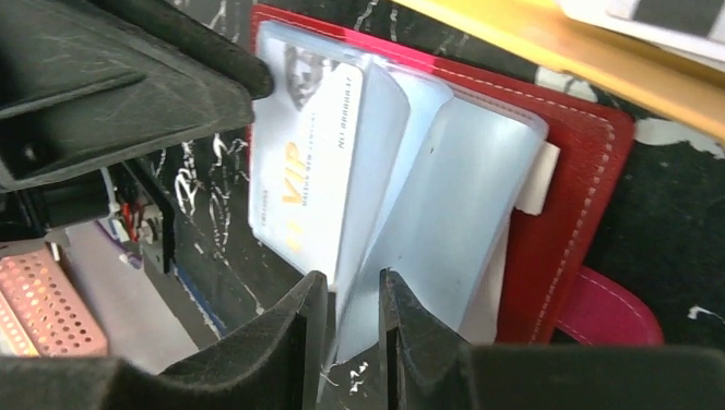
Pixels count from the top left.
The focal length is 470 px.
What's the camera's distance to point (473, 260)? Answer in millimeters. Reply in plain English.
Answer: In this image, the depth of point (473, 260) is roughly 137 mm.
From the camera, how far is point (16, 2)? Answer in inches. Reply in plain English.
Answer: The distance between the lens and point (16, 2) is 5.5 in.
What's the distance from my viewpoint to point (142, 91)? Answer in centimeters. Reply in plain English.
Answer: Relative to the camera, point (142, 91) sits at a depth of 15.5 cm.
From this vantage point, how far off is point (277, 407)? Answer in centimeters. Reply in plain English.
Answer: From the viewpoint of this photo, point (277, 407) is 7.9 cm away.
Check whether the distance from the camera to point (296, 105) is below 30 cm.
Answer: Yep
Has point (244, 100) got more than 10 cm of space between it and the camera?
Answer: Yep
